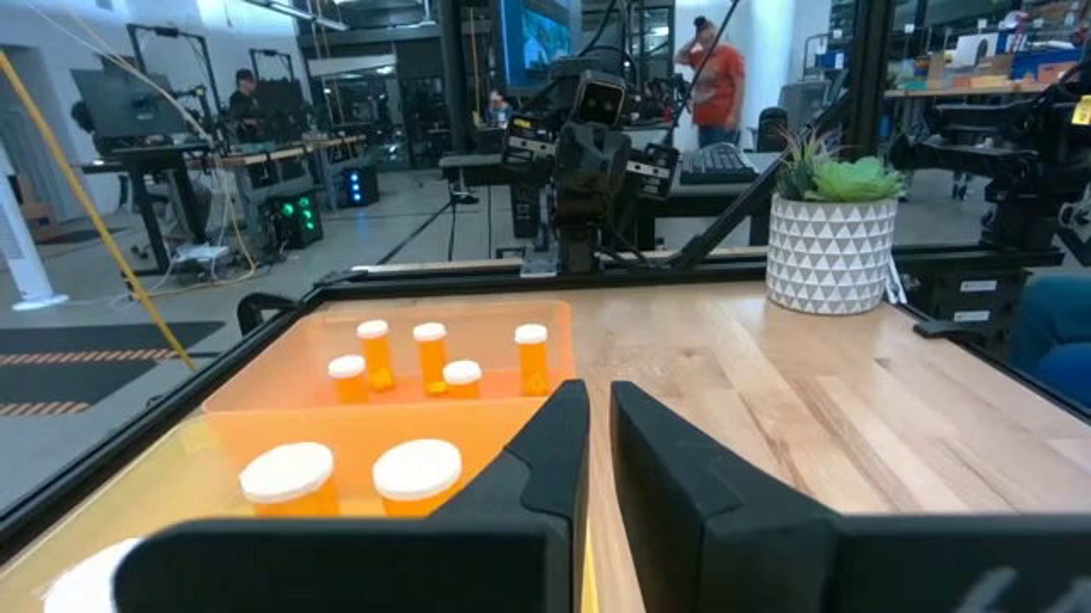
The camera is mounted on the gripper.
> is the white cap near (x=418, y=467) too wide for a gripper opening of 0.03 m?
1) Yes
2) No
1
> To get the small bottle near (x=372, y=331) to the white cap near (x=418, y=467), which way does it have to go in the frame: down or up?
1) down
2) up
1
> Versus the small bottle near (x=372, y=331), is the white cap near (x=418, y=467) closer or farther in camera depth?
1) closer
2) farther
1
